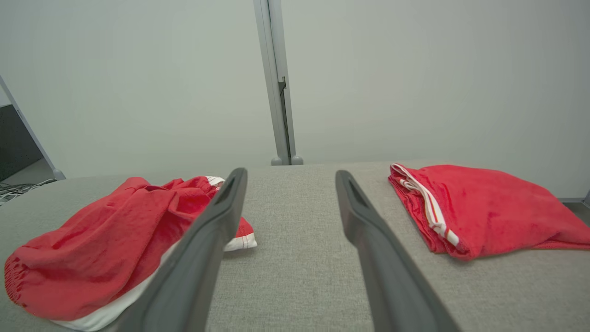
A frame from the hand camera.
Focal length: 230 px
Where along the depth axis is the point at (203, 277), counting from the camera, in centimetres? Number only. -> 6.2
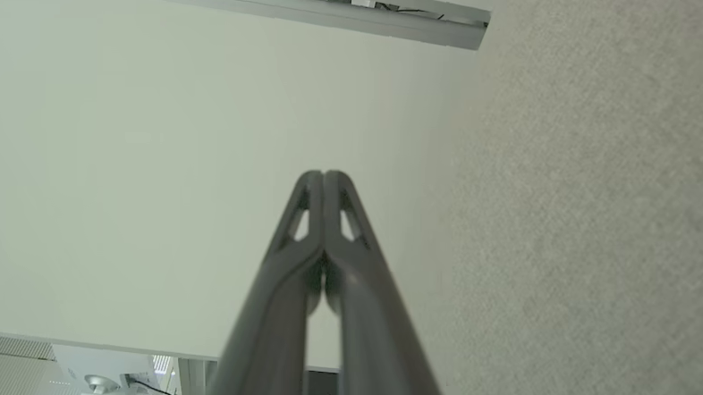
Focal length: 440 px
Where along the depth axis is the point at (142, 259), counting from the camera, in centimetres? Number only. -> 98.7
